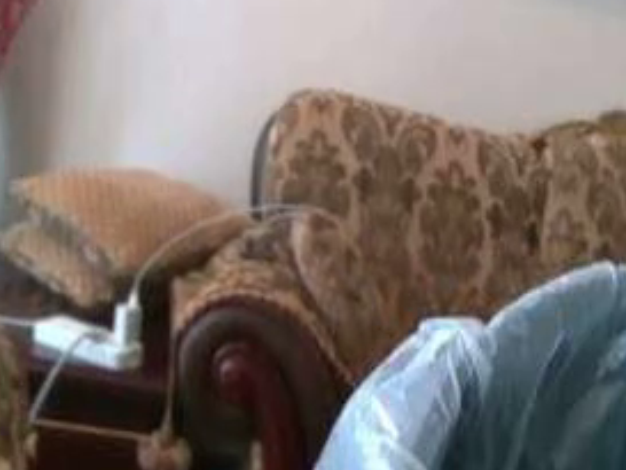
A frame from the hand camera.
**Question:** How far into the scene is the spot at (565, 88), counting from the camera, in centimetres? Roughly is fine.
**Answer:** 219 cm

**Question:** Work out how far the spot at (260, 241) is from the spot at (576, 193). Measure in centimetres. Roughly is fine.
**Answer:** 89 cm

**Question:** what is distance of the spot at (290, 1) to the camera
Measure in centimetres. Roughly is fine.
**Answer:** 215 cm

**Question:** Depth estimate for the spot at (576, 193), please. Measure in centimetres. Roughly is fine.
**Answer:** 194 cm

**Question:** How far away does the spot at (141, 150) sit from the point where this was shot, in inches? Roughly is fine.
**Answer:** 86 in

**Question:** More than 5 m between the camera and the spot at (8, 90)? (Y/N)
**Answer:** N

